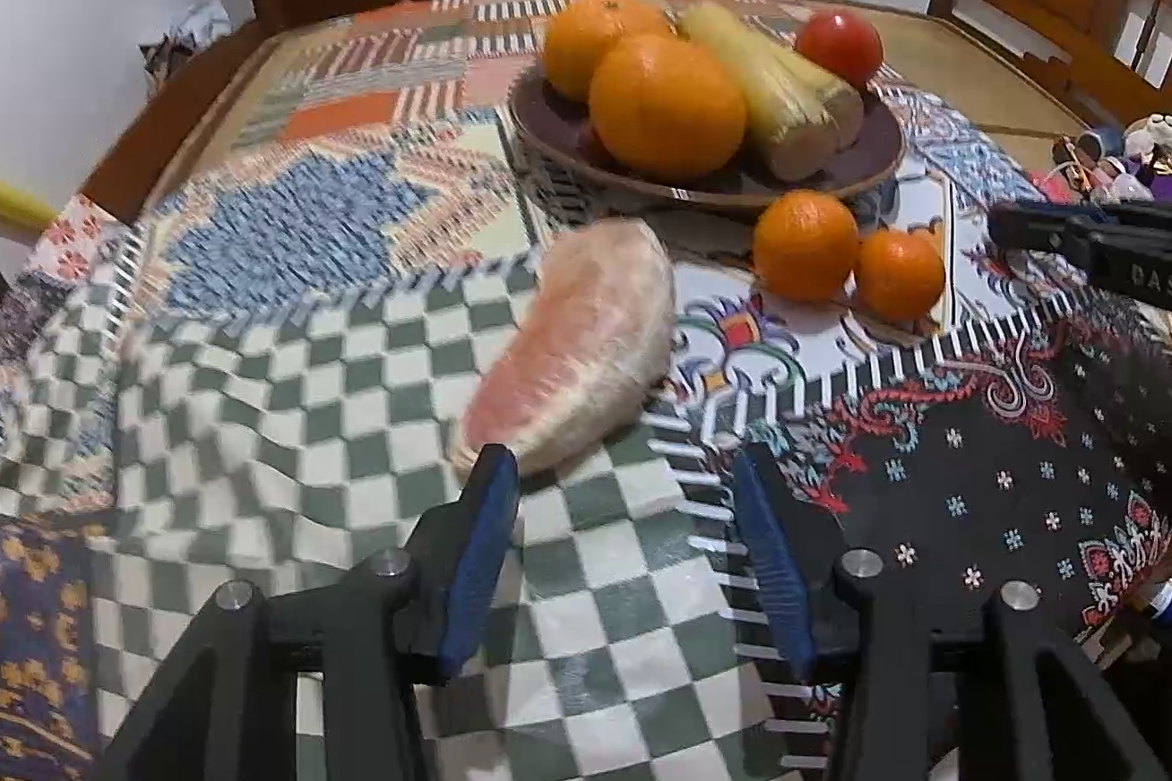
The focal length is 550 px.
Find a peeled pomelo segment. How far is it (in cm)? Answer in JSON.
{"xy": [590, 348], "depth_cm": 14.5}
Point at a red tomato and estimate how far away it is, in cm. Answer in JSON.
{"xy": [839, 41], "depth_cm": 24.7}
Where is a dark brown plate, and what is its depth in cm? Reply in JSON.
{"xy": [549, 122], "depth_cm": 24.5}
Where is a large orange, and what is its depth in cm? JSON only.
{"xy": [590, 29], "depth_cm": 23.1}
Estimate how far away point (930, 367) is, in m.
0.168
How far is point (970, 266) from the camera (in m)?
0.212
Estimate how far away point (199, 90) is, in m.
0.665
